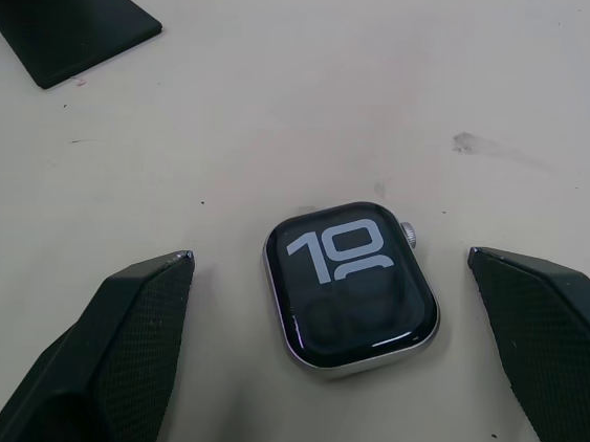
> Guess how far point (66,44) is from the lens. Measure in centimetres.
Around 17.4 cm
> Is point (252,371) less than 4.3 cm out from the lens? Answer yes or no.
No
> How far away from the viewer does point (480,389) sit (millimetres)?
Around 92 mm
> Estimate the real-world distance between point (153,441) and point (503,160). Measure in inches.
Around 4.8 in
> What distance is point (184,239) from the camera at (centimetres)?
Around 11.8 cm
